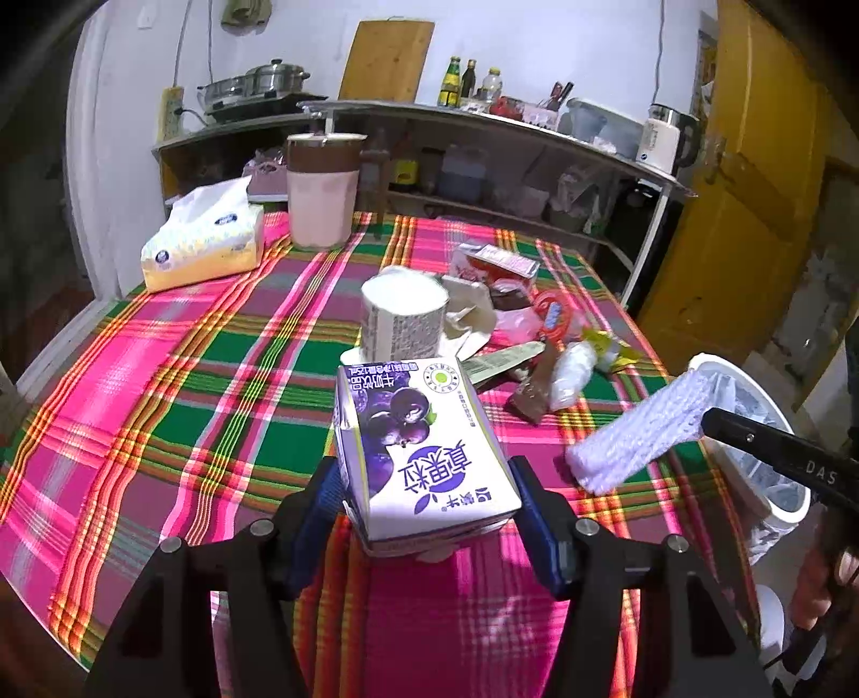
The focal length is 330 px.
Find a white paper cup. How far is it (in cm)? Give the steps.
Pixel: (404, 317)
Endpoints: (363, 314), (445, 316)
Size in pixels = sqrt((445 - 363)^2 + (316 - 314)^2) = 82 px
Physical size ≈ 4.6 cm
Depth = focal length * physical size / size in pixels = 330 * 4.6 / 82 = 18.5 cm
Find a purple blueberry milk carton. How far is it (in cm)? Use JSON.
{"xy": [424, 446], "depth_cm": 10.4}
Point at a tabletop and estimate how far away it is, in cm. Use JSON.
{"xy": [161, 344], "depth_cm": 20.4}
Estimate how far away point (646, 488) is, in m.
0.172
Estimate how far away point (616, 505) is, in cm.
16.2
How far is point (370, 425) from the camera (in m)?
0.107
